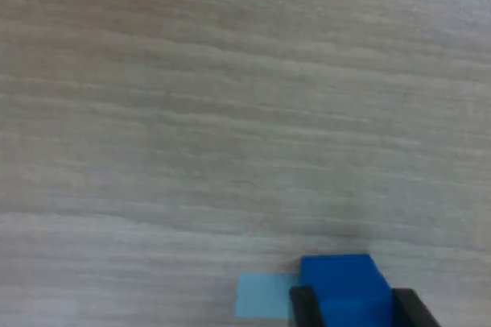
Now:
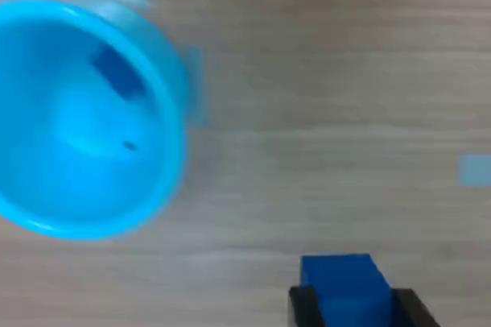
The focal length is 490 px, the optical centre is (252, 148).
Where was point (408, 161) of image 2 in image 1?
[155, 276]
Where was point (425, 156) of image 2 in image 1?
[181, 270]
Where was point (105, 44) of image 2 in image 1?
out of view
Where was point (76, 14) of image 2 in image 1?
out of view
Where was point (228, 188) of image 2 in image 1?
out of view
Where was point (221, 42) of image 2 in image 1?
out of view
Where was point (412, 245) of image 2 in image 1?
out of view
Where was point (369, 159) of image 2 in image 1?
[91, 269]
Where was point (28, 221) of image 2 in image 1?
out of view
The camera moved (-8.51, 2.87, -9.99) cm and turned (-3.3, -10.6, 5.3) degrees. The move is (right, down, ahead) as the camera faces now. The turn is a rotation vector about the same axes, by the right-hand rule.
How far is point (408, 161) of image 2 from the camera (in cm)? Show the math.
Match in image 1: (155, 276)
Lens distortion: small
With the camera's turn undone = (155, 276) rotated by (3.3, 10.6, -5.3) degrees = (258, 248)
Disparity in x = 258 - 408 = -150 px
Pixels from centre = 258 - 252 = 6 px
Depth = (focal length × move right - pixels from centre × move ahead) / disparity = (490 × (-8.51) - 6 × (-9.99)) / (-150) = (-4169.9 - (-59.94)) / (-150) = -4109.96 / (-150) = 27.4 cm
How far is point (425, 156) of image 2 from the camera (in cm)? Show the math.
Match in image 1: (181, 270)
Lens distortion: small
With the camera's turn undone = (181, 270) rotated by (3.3, 10.6, -5.3) degrees = (282, 241)
Disparity in x = 282 - 425 = -143 px
Pixels from centre = 282 - 252 = 30 px
Depth = (focal length × move right - pixels from centre × move ahead) / disparity = (490 × (-8.51) - 30 × (-9.99)) / (-143) = (-4169.9 - (-299.7)) / (-143) = -3870.2 / (-143) = 27.1 cm
